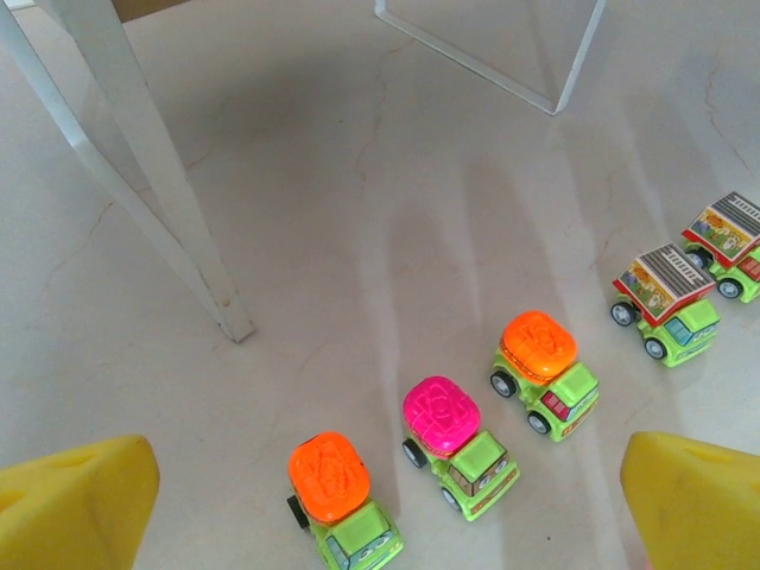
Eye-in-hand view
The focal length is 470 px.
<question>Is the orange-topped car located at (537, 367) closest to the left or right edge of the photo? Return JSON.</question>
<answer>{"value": "right"}</answer>
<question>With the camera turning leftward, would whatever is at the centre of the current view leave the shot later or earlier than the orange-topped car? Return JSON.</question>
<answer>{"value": "later"}</answer>
